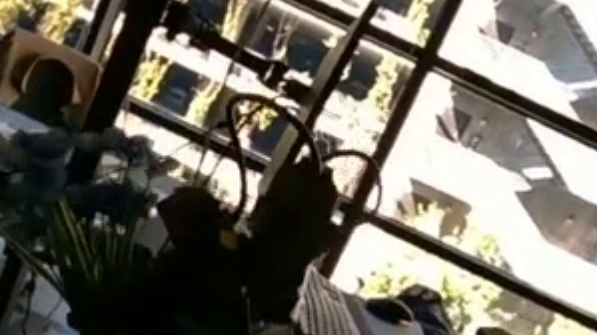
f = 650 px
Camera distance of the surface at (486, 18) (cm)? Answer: ~352.8 centimetres
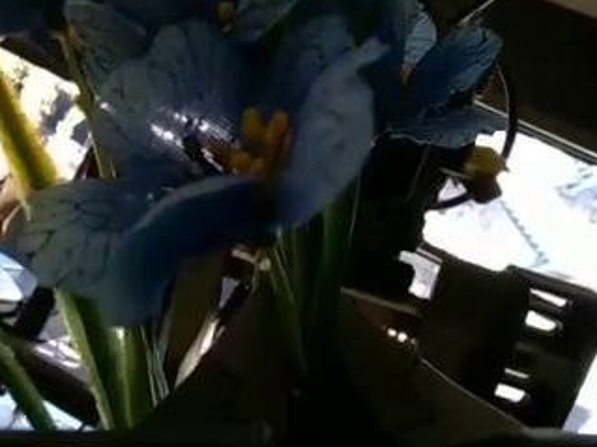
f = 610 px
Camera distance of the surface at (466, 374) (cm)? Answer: ~19.2 centimetres
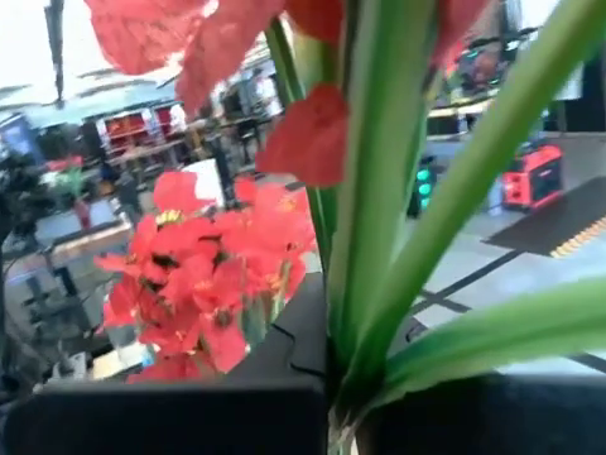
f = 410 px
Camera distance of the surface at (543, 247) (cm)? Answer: ~266.5 centimetres
